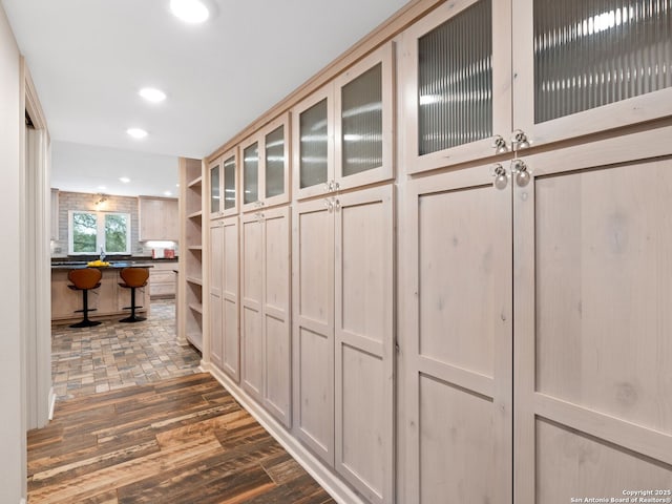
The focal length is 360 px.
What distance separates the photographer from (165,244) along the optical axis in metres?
9.32

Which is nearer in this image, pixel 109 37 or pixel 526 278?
pixel 526 278

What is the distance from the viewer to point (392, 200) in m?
1.52

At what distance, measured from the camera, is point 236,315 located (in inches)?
120

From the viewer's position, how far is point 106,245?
8.74 metres

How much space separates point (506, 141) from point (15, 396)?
2239 millimetres

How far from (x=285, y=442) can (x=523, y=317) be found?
189 centimetres

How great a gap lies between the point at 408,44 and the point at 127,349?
4717 mm

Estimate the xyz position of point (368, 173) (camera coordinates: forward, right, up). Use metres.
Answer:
(1.64, 0.15, 0.36)

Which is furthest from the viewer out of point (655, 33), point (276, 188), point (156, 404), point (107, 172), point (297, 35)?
point (107, 172)

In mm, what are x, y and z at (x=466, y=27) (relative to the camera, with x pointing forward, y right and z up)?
(1268, 461, 791)

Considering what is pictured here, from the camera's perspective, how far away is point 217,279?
3479 millimetres

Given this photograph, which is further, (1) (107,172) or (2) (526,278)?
(1) (107,172)

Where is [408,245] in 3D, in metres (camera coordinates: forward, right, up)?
(1.45, 0.29, 0.03)

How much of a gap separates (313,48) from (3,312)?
1.76 m

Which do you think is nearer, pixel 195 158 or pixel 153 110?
pixel 153 110

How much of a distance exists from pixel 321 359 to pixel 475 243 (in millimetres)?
1154

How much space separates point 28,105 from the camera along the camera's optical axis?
2.13 metres

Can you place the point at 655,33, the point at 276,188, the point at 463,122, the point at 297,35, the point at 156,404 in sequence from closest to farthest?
the point at 655,33
the point at 463,122
the point at 297,35
the point at 276,188
the point at 156,404

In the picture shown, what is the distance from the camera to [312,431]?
2098 mm

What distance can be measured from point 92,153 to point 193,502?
4777 mm

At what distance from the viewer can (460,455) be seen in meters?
1.27

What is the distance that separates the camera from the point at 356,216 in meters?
1.74
